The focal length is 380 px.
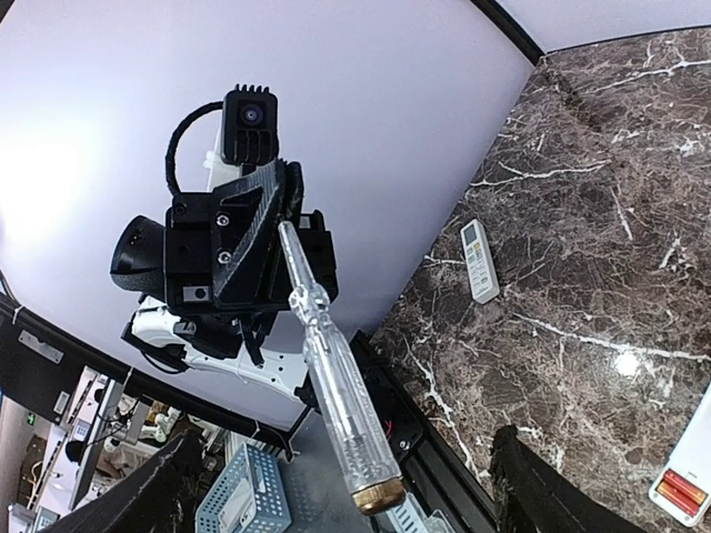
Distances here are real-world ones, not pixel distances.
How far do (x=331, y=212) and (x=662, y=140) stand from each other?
0.529 m

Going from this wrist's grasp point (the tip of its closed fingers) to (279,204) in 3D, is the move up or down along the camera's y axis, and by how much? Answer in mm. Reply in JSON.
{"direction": "up", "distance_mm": 77}

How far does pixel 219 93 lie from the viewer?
557 millimetres

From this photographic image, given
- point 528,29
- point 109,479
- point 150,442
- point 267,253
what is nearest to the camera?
point 267,253

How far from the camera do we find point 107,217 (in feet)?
1.817

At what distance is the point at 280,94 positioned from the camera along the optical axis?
58.4 centimetres

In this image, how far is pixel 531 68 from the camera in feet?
2.320

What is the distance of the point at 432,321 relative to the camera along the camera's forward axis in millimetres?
578

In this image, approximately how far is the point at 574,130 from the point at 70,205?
0.831 m

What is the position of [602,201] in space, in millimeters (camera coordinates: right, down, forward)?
(321, -82, 395)

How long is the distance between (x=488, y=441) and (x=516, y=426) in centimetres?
3.9

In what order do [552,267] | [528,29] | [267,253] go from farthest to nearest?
[528,29] → [552,267] → [267,253]

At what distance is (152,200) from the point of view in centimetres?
57.0

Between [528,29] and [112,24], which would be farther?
[528,29]

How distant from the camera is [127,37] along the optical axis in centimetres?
48.3

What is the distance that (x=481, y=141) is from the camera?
704mm

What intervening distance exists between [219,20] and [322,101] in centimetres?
23.3

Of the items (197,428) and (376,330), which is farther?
(197,428)

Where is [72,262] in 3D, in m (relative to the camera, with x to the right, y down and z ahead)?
(-0.479, -0.008, 0.553)

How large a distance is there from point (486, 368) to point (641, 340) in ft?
0.656

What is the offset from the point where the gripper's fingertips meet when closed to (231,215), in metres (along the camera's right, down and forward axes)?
(-0.060, -0.079, 0.100)

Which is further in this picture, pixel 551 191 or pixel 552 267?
pixel 551 191

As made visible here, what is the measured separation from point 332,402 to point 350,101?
24.16 inches

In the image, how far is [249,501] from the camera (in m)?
0.676

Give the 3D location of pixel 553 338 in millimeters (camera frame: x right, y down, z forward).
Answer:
(235, 80, 379)

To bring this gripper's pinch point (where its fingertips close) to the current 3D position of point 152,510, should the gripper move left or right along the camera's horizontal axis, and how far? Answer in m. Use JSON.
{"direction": "left", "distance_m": 0.043}

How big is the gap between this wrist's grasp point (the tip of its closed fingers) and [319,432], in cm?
63.2
